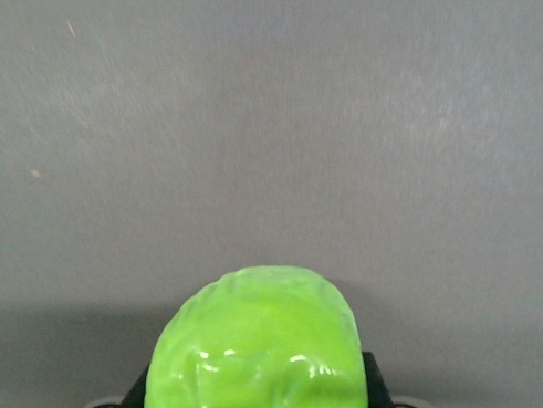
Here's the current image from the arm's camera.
Comparing how far the surface at [434, 188] and the apple near [254, 378] are from the camera, the nearer is the apple near [254, 378].
The surface at [86, 229] appears at a camera distance of 7 in.
The range from the camera to the surface at [352, 225] is 7 in.
In camera coordinates, the surface at [150, 24] has a depth of 8 in.
The camera sees the surface at [73, 116] at a depth of 8 in.
Measured in 3D, the distance from the surface at [73, 116] to the surface at [142, 24] is 2 in.
The surface at [142, 24] sits 8 in from the camera.
